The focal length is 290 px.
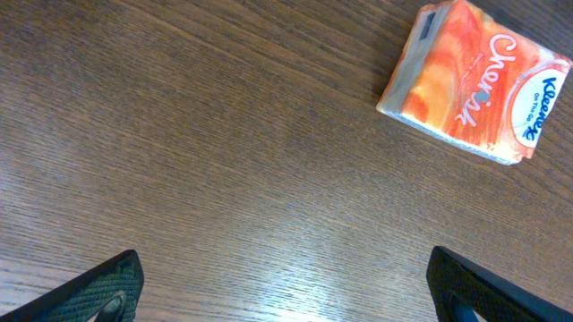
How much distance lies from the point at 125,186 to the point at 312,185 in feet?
0.32

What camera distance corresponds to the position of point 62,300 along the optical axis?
0.06 metres

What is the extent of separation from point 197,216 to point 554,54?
188mm

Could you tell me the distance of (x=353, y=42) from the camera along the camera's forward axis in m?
0.14

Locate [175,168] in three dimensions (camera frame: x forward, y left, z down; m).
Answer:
(0.147, 0.056, 0.004)

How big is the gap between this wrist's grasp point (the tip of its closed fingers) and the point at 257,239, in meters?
0.07

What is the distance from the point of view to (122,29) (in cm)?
12.7

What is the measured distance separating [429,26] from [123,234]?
7.16 inches

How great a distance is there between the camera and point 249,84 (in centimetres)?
14.1

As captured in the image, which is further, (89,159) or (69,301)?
(89,159)

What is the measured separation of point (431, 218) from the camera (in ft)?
0.58

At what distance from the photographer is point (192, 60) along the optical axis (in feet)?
0.44

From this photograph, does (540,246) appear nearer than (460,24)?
No

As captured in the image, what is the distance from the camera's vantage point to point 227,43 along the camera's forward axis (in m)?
0.14

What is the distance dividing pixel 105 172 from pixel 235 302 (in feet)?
0.34

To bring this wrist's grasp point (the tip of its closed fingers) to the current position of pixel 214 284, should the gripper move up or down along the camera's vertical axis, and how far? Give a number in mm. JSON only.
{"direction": "down", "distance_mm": 38}

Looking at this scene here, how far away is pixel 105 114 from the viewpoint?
136mm

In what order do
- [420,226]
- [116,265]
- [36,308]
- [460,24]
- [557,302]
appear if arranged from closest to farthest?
[36,308] < [116,265] < [460,24] < [420,226] < [557,302]

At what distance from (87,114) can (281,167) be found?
0.10m

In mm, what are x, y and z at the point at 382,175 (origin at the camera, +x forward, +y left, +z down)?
(164, -54, 8)

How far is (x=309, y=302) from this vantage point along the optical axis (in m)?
0.18

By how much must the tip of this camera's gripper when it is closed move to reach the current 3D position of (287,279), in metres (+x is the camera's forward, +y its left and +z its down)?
(0.079, -0.001, 0.037)

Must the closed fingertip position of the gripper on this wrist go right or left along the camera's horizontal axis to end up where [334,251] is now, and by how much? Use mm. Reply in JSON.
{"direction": "right", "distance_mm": 29}

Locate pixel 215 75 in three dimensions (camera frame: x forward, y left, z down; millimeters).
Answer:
(138, 34, -41)

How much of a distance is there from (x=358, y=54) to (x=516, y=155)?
9.0 cm

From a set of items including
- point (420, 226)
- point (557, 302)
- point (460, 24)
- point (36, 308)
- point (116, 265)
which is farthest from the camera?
point (557, 302)
